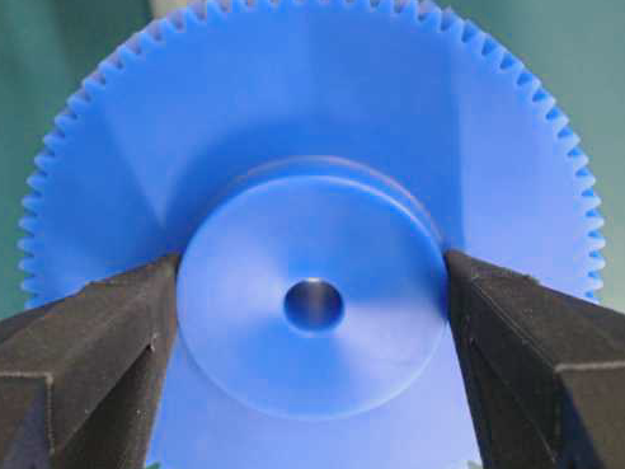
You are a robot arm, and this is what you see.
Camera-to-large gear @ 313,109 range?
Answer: 15.2 centimetres
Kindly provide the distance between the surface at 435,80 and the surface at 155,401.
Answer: 7.9 centimetres
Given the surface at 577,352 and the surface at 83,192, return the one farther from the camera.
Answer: The surface at 83,192
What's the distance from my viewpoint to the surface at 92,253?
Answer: 16.5 centimetres
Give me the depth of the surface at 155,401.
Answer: 15.1 centimetres
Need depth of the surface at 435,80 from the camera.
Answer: 15.0 centimetres
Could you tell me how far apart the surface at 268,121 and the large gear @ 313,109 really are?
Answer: 0.9 centimetres
